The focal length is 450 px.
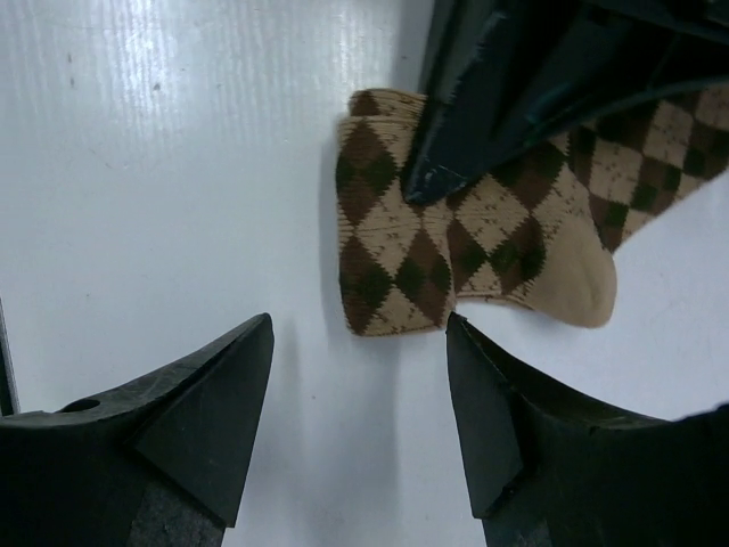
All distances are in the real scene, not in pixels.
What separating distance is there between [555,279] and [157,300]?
161mm

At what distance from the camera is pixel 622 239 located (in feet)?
0.67

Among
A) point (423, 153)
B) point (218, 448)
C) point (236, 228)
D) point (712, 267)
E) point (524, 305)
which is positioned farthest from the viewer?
point (712, 267)

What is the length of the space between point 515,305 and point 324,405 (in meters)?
0.10

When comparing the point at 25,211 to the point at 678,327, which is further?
the point at 678,327

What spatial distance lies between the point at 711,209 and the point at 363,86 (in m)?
0.18

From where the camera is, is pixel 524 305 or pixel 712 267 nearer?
pixel 524 305

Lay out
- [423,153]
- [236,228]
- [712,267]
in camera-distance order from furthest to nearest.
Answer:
[712,267]
[236,228]
[423,153]

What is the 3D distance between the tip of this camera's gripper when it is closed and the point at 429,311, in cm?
3.3

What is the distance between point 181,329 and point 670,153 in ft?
0.73

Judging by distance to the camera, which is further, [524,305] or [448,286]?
[524,305]

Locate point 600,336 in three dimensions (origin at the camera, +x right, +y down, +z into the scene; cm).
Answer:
(11.1, 3.2, 21.8)

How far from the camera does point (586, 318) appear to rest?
0.19 meters

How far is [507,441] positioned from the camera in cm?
8.0

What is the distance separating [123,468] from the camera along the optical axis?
0.06 m

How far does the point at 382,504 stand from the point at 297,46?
7.86 inches

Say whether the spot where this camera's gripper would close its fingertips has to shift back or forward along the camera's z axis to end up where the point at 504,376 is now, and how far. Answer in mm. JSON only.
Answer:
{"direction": "back", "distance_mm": 56}

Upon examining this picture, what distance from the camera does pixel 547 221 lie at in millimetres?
187

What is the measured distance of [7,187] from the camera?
0.16m

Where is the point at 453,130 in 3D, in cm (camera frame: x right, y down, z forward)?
(2.7, -4.7, 14.9)

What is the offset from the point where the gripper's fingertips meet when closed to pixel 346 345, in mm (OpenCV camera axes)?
(-6, 13, 42)

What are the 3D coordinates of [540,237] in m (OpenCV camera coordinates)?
(0.070, -0.014, 0.188)

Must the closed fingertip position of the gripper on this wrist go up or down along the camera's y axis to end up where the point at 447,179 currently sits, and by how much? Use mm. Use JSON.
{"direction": "up", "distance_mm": 52}

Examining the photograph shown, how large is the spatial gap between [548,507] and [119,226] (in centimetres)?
16.5

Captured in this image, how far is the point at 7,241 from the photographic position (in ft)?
0.52

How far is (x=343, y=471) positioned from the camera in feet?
0.66

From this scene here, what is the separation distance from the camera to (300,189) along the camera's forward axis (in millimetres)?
177
